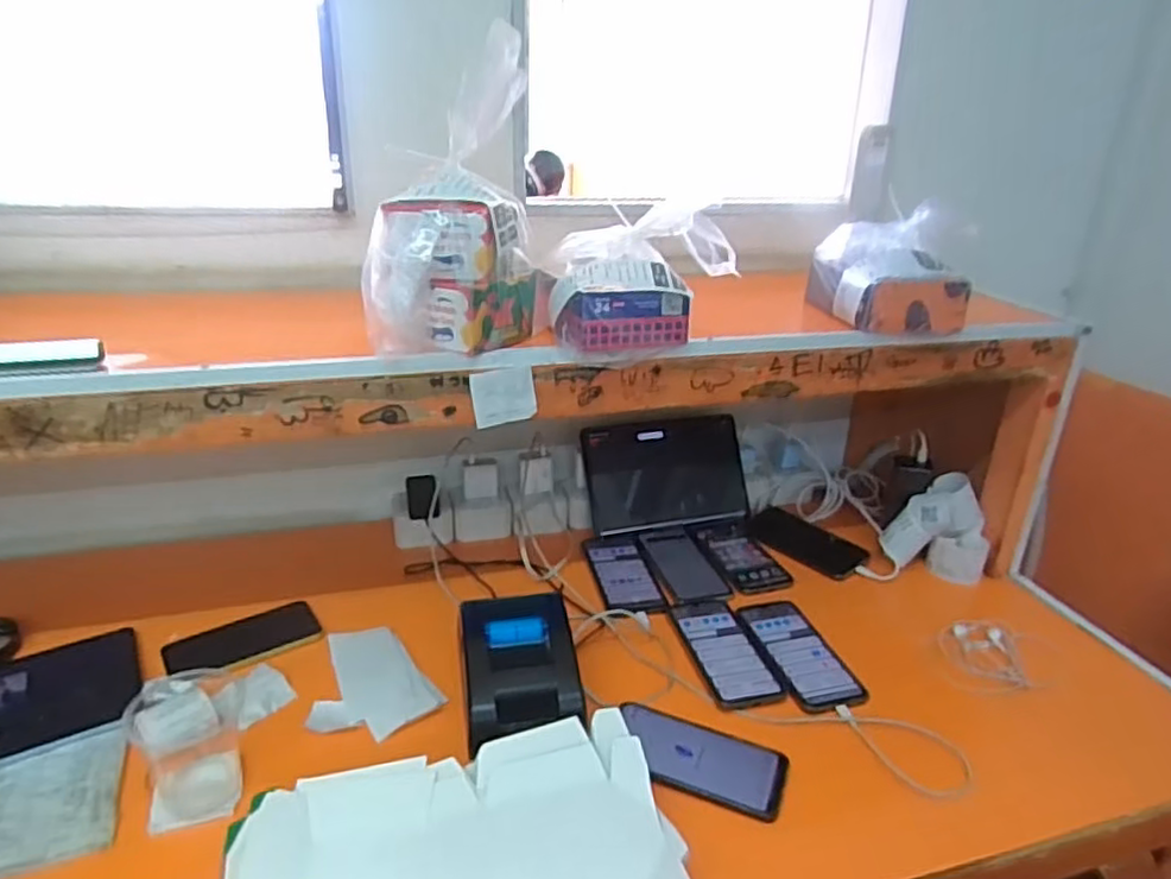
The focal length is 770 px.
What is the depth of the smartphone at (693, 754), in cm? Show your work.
Edge pixels: (619, 710), (788, 767)
Actual size across the view ≈ 17.1 cm
Size in pixels = √((788 − 619)² + (767 − 710)²) = 178 px
Depth = focal length × actual size ÷ size in pixels = 770 × 17.1 ÷ 178 = 74.0 cm
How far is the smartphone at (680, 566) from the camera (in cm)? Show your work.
Edge pixels: (639, 537), (730, 594)
Actual size across the view ≈ 14.5 cm
Size in pixels = √((730 − 639)² + (594 − 537)²) = 107 px
Depth = focal length × actual size ÷ size in pixels = 770 × 14.5 ÷ 107 = 104.3 cm
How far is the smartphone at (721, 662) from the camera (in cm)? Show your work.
Edge pixels: (688, 604), (757, 705)
Actual size across the view ≈ 13.9 cm
Size in pixels = √((757 − 688)² + (705 − 604)²) = 122 px
Depth = focal length × actual size ÷ size in pixels = 770 × 13.9 ÷ 122 = 87.7 cm
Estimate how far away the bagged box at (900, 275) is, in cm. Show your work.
Edge pixels: (806, 284), (971, 284)
Actual size across the view ≈ 19.2 cm
Size in pixels = 971 − 806 = 165 px
Depth = focal length × actual size ÷ size in pixels = 770 × 19.2 ÷ 165 = 89.6 cm
